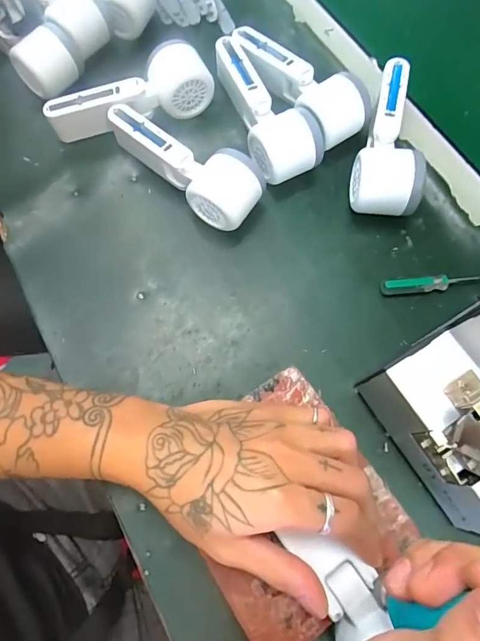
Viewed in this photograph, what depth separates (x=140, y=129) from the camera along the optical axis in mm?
397

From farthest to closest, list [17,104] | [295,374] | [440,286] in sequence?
[17,104]
[440,286]
[295,374]

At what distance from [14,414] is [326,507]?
0.20 metres

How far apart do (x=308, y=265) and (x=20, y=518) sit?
383 millimetres

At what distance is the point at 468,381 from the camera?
29.9 centimetres

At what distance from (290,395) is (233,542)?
4.23 inches

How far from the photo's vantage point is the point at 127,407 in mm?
296

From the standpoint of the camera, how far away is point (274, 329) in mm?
389

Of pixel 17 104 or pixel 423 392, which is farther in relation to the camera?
pixel 17 104

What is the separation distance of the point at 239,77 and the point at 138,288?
236mm

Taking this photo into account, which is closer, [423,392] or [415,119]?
[423,392]

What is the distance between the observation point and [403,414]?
360mm

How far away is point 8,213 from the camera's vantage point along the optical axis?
1.338 feet

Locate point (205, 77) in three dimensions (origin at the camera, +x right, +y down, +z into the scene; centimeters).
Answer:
(-3.4, -24.5, 42.2)

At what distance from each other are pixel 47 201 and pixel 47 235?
0.04 m

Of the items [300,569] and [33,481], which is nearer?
[300,569]

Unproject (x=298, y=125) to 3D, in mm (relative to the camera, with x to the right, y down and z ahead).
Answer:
(55, -183, 402)

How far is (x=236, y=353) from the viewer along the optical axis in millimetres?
382

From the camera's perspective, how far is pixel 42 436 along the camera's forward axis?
11.05 inches

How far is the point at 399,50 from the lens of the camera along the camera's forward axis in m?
1.70

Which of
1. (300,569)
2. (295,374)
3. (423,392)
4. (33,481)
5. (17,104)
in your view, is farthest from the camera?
(33,481)

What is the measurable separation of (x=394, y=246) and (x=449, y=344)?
0.14 m

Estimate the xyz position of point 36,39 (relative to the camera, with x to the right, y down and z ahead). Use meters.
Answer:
(-0.210, -0.291, 0.422)
